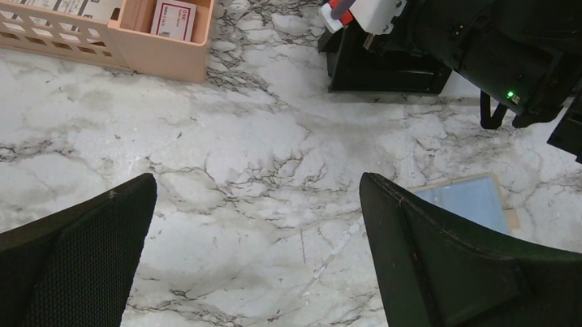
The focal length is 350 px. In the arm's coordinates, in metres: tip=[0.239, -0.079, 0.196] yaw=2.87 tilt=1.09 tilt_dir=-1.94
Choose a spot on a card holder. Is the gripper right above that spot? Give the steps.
Card holder: pixel (470, 199)
Going straight down, the gripper lands at: (228, 197)
Error right in the picture ~ 0.245 m
Error up in the picture ~ 0.000 m
Picture right, in the arm's axes = (cos(yaw), sin(yaw)) = (cos(2.87), sin(2.87)) = (-0.963, 0.268)
Picture up, in the arm's axes = (-sin(yaw), cos(yaw)) = (-0.268, -0.963)
Move = error right * picture right + error up * picture up = 0.245 * (-0.963, 0.268) + 0.000 * (-0.268, -0.963) = (-0.236, 0.066) m
Goal = tip + move = (0.239, -0.079) + (-0.236, 0.066) = (0.003, -0.013) m
Distance to move = sqrt((-0.236)**2 + 0.066**2) = 0.245 m
Lined up (within 0.02 m)? 0.245 >= 0.02, so no
